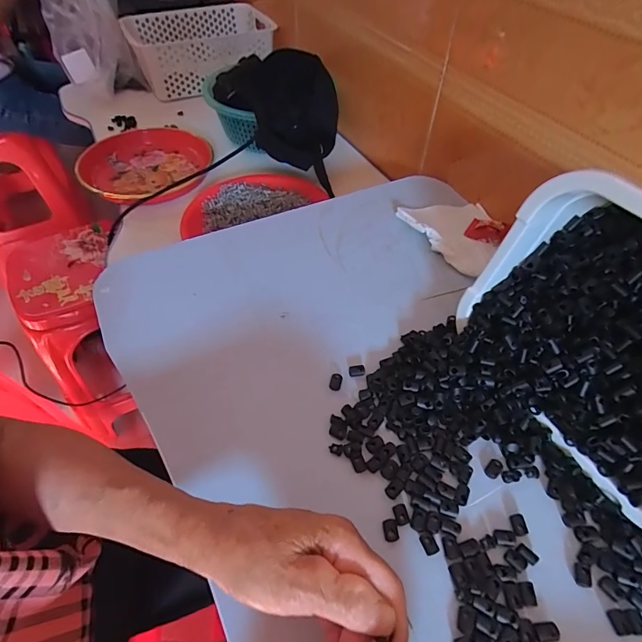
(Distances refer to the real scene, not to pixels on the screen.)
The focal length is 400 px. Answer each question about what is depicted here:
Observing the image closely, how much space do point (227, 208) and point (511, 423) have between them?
50.5cm

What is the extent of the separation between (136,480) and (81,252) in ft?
2.745

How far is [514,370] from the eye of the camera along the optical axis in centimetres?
35.6

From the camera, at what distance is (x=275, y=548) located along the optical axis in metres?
0.216

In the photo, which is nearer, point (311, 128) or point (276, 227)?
point (276, 227)

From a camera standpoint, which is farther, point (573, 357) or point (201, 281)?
point (201, 281)

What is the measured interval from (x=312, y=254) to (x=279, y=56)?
1.448 ft

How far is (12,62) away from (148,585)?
152.2 centimetres

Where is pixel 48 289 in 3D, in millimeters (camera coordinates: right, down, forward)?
(-577, -66, 855)

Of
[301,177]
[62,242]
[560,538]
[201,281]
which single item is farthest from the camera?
[62,242]

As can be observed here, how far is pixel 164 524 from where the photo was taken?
24.3 cm

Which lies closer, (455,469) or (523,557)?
(523,557)

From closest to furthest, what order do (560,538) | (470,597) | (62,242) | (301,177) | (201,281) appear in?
(470,597), (560,538), (201,281), (301,177), (62,242)

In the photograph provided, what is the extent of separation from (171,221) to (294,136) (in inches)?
9.85

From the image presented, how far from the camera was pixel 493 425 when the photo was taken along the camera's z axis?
0.357 meters

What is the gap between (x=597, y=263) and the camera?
13.37 inches

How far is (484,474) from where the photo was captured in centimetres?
33.8

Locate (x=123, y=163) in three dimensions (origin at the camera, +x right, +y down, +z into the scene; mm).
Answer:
(-366, -292, 747)

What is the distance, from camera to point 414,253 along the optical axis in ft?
1.665

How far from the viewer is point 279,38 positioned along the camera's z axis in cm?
93.2

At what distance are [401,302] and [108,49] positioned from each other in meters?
0.994

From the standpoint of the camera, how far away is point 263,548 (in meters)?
0.216

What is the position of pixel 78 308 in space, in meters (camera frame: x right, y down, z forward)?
(-0.500, -0.027, 0.832)
